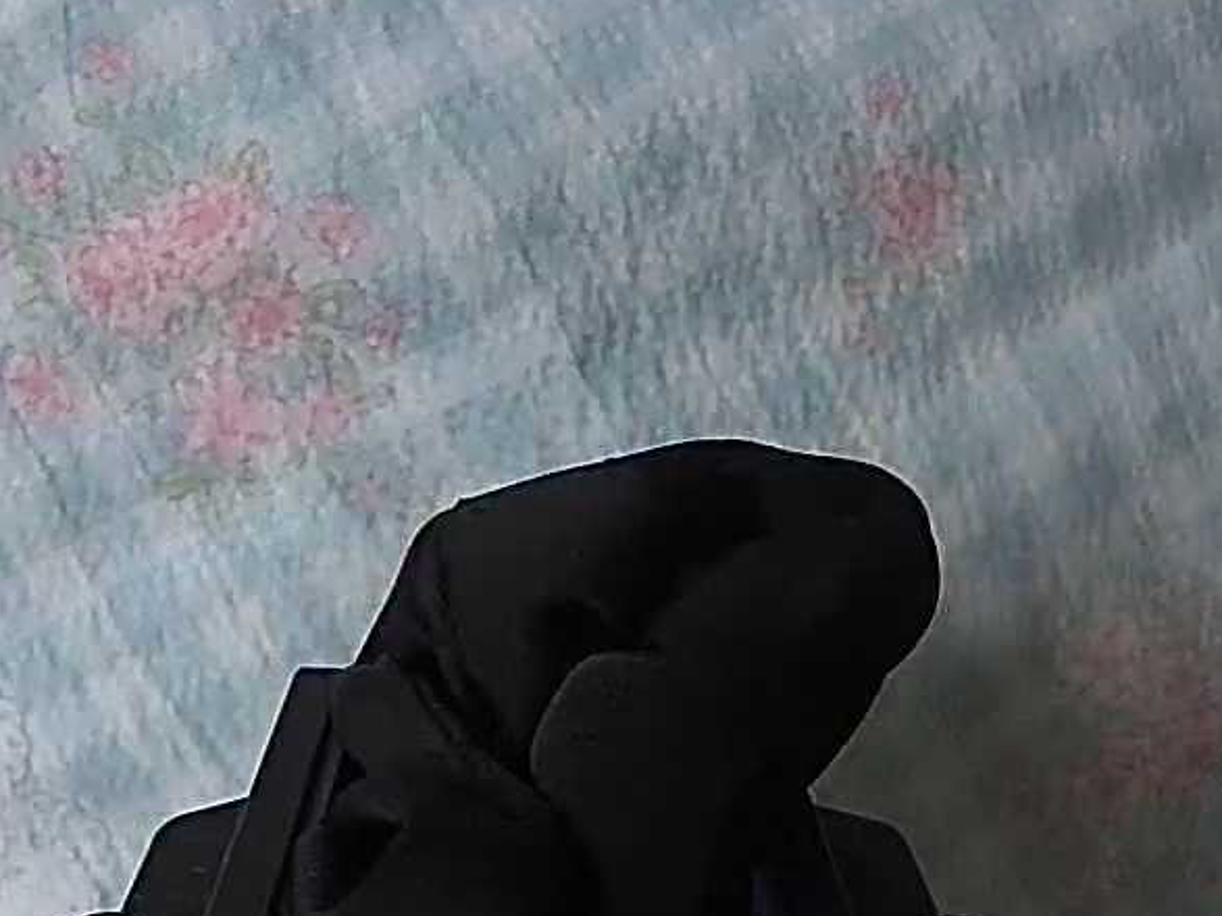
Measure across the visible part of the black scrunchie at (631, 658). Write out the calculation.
Physical span ≈ 3.3 cm
Edge pixels: (340, 750), (747, 891)
Span in pixels = √((747 - 340)² + (891 - 750)²) = 431 px
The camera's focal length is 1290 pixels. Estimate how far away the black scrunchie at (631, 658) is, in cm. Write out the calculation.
Depth = focal length · physical span / span in pixels = 1290 · 3.3 / 431 = 9.9 cm
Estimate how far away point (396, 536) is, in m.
0.166
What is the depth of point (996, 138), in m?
0.169
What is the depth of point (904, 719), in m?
0.178
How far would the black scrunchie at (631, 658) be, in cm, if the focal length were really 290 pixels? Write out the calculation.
Depth = focal length · physical span / span in pixels = 290 · 3.3 / 431 = 2.2 cm
